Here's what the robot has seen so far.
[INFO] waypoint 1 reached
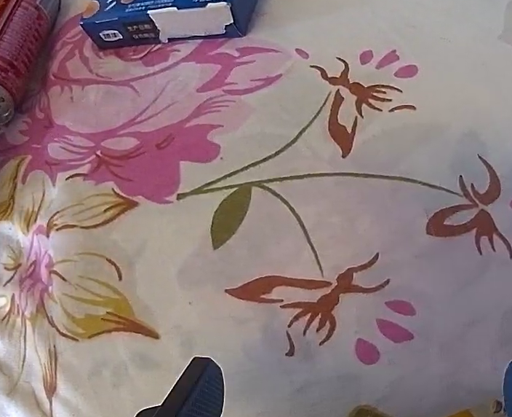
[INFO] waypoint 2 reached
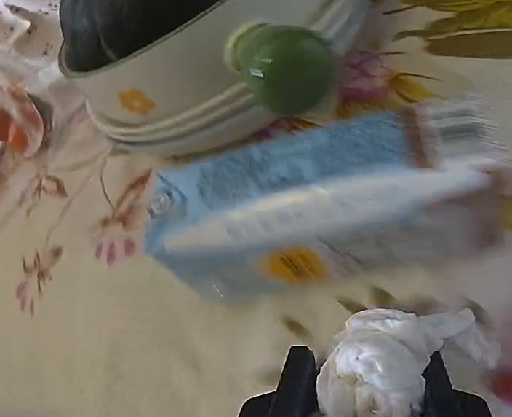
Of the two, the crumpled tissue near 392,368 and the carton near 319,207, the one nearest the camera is the crumpled tissue.
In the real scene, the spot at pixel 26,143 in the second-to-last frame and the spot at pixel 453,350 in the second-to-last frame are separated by 23.6 centimeters, point to point.
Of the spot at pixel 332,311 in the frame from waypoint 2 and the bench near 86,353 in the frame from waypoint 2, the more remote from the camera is the bench near 86,353 in the frame from waypoint 2.
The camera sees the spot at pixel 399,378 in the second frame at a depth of 9.1 centimeters.
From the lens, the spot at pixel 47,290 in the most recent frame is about 23.1 centimeters away.
